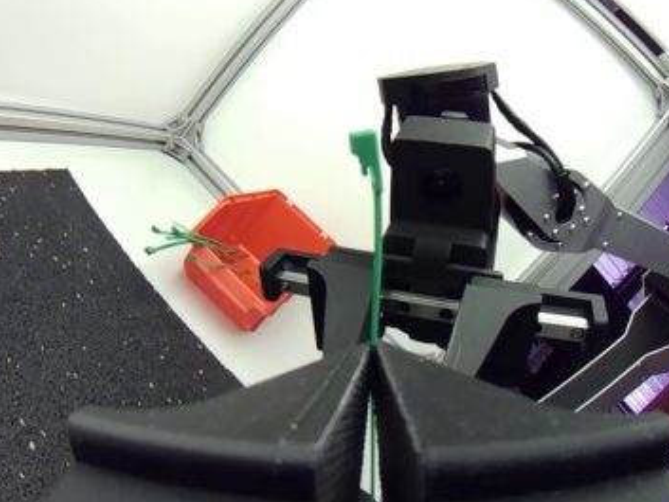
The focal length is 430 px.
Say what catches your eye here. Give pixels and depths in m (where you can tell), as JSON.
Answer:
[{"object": "red box", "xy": [247, 260], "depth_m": 0.723}, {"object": "tie", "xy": [378, 230]}]

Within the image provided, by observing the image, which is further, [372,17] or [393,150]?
[372,17]

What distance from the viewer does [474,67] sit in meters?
0.208

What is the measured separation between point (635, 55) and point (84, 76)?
3.112ft

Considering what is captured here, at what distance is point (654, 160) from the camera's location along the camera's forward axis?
610mm

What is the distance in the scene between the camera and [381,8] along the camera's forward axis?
2.397 ft

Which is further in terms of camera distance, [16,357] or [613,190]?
[613,190]

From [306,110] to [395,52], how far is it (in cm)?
20.5

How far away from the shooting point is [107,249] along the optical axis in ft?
1.517

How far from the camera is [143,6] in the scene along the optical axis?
535 millimetres

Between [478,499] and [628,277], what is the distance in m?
2.637

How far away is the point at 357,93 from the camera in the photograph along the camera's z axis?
2.522 ft

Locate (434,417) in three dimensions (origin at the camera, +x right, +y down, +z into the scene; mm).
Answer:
(12, 21, 50)

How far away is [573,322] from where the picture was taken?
0.534ft

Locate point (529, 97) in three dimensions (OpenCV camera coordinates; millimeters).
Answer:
(350, -278, 686)

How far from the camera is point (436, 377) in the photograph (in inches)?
2.79

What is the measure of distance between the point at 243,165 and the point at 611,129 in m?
0.723

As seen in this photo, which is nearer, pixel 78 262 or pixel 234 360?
pixel 78 262
